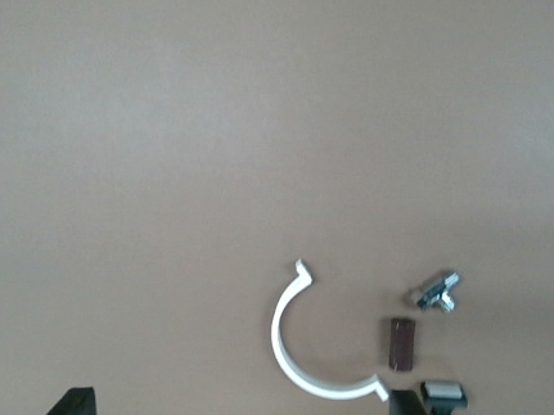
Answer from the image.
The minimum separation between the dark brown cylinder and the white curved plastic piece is 2 cm.
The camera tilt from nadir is 8 deg.
